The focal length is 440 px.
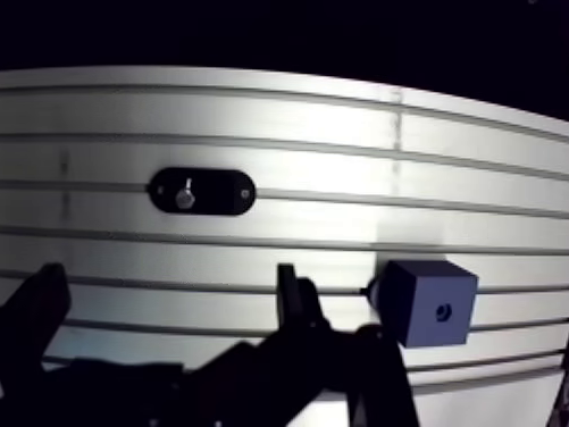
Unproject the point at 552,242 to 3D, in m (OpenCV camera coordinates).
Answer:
(0.359, 0.036, 0.501)

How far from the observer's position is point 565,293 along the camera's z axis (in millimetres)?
517

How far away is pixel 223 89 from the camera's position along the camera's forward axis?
41.8 centimetres

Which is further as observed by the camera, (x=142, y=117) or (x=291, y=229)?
(x=291, y=229)

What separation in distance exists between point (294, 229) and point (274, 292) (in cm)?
7.0

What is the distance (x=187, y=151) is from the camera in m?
0.418

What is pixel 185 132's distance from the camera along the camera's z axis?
415 mm

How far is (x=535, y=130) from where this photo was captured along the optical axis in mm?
479

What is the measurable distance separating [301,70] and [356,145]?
0.095 metres

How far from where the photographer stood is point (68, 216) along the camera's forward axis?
408mm

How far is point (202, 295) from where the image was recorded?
1.443 feet

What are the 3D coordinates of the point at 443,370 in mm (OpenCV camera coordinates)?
(205, 196, 500)

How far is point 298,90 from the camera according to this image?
42.7 cm

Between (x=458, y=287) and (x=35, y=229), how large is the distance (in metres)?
0.441

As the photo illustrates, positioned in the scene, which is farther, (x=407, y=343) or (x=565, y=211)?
(x=565, y=211)

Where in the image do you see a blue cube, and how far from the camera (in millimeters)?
(426, 302), 402 millimeters

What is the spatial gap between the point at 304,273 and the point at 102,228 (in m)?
0.214

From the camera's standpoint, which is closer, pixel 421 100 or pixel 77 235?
pixel 77 235
